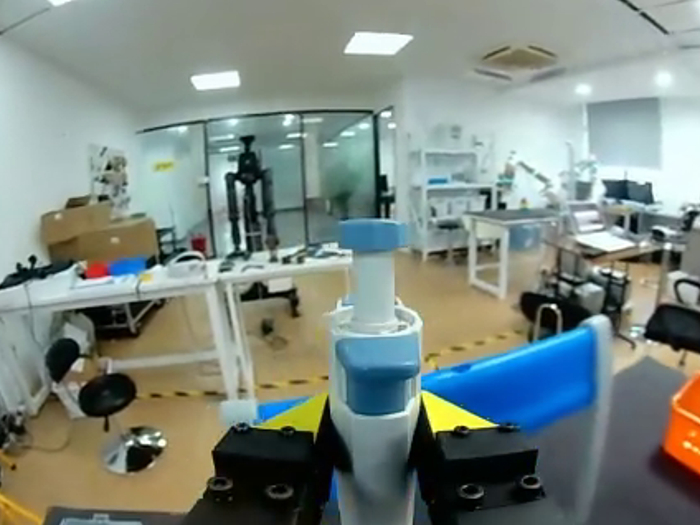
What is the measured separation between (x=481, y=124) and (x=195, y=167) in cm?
446.4

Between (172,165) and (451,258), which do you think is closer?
(451,258)

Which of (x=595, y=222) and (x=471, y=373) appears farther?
(x=595, y=222)

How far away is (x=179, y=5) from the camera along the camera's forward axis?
6.351 ft

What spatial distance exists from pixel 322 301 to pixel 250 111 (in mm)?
3647

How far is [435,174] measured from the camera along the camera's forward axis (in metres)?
4.555

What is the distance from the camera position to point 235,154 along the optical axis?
208.68 inches

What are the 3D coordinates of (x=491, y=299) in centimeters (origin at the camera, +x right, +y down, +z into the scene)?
(128.3, 34.0, 300.9)

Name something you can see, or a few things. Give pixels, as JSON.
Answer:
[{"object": "pipette", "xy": [375, 347]}]

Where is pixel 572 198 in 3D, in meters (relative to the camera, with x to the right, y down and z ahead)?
(1.960, -0.574, 2.634)

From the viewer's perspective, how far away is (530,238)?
15.217 feet

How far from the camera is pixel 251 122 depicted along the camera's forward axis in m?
5.256

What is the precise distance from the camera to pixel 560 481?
343mm

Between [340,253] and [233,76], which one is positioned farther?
[233,76]

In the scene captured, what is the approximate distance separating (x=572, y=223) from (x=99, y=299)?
266.6cm

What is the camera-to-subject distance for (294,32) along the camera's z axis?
2.868 meters

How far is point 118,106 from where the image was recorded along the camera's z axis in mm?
3672

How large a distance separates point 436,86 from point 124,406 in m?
4.945
